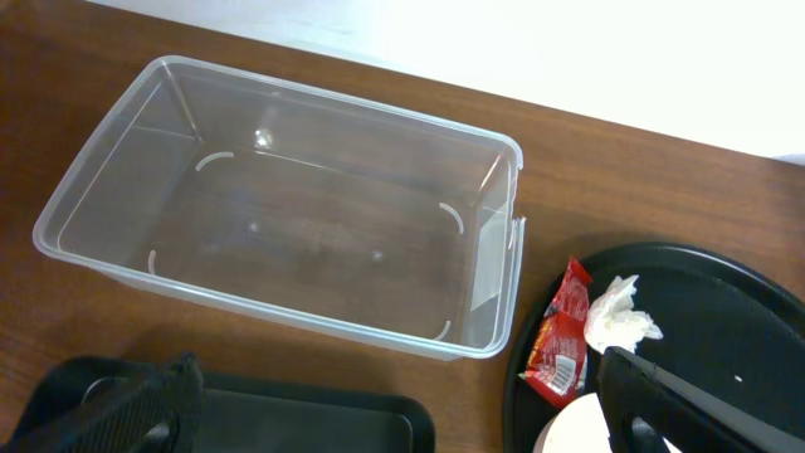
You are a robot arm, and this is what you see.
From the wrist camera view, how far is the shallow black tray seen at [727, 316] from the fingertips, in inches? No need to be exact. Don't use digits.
Eighteen inches.
